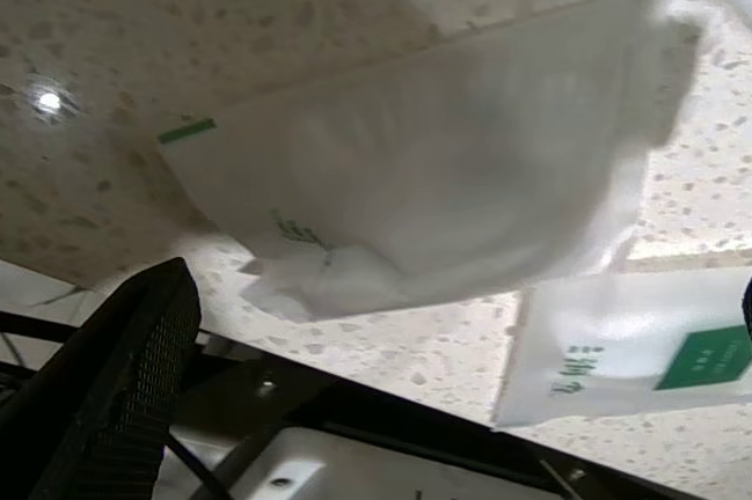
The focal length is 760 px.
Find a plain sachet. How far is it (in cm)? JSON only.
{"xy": [435, 182], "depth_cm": 16.0}
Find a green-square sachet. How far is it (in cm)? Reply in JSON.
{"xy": [679, 358], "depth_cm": 21.1}
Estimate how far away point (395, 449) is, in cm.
40.2
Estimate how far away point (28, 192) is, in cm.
15.3
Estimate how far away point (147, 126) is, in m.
0.147
